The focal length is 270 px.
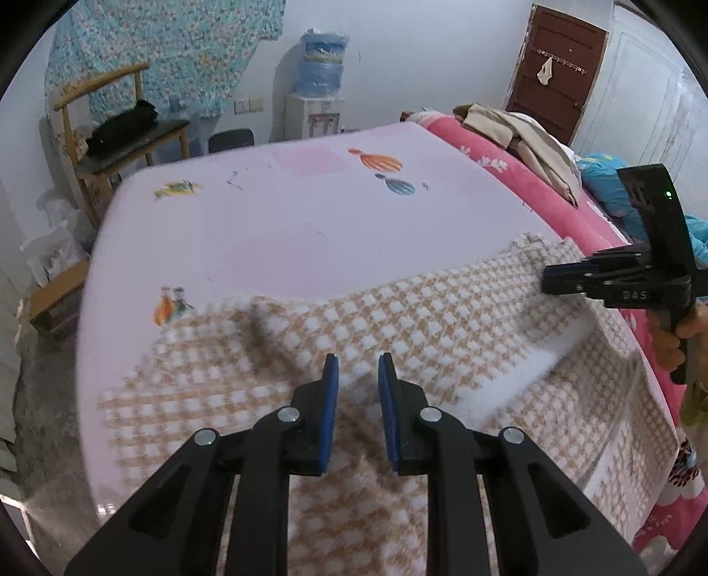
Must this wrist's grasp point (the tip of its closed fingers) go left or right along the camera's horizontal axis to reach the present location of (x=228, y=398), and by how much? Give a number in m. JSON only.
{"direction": "left", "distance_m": 0.065}

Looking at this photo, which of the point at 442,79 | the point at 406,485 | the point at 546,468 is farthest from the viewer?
the point at 442,79

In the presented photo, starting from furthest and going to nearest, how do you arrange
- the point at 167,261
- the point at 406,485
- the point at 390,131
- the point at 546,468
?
1. the point at 390,131
2. the point at 167,261
3. the point at 406,485
4. the point at 546,468

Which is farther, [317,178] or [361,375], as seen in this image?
[317,178]

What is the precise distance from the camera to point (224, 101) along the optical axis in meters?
1.035

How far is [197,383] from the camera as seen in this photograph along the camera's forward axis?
0.125m

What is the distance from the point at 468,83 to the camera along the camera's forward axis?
1.518 metres

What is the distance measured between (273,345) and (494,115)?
25.69 inches

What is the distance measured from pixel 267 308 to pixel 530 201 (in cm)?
44.9

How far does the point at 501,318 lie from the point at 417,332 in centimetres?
7.0

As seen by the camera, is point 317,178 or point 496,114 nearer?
point 317,178

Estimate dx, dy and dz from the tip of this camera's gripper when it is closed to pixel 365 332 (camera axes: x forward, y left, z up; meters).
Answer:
(0.014, -0.006, 0.017)

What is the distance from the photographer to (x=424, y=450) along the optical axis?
67mm

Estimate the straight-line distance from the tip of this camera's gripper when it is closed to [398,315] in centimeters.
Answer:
4.4

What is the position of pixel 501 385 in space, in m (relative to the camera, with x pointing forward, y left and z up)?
(0.134, -0.084, -0.049)

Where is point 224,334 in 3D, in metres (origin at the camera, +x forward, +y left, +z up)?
(0.144, 0.075, -0.021)

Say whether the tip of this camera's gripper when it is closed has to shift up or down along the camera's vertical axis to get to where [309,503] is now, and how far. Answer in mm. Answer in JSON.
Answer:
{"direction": "down", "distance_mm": 57}

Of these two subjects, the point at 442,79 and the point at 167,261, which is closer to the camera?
the point at 167,261

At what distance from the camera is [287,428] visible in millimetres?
71

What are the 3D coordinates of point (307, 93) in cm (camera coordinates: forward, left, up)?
(115.1, 25.1, 110.4)

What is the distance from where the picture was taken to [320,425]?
0.250ft

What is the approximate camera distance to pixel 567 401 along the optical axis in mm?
132

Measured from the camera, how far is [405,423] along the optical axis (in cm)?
7.7

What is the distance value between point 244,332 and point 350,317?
0.060m

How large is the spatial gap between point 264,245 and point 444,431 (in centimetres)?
21.1

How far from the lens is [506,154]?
16.95 inches

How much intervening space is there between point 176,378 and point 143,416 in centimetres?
3.1
